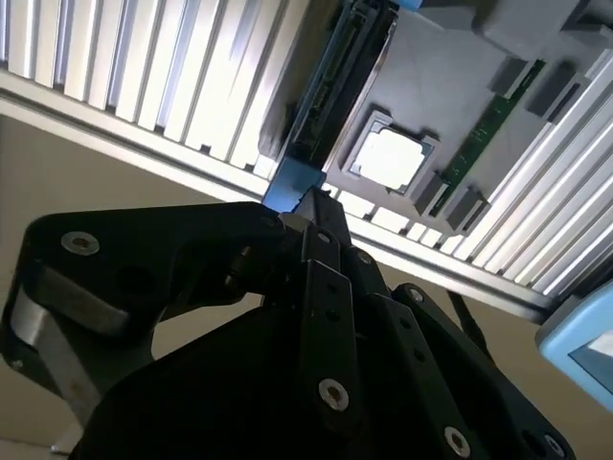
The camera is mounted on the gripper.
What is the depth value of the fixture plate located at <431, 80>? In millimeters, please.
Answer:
284mm
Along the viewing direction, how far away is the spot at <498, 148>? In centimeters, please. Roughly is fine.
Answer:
31cm
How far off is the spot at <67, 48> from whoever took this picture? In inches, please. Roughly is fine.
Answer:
11in
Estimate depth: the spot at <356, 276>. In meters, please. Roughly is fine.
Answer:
0.12m
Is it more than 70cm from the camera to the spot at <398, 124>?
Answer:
nope
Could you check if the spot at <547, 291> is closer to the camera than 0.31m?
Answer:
nope
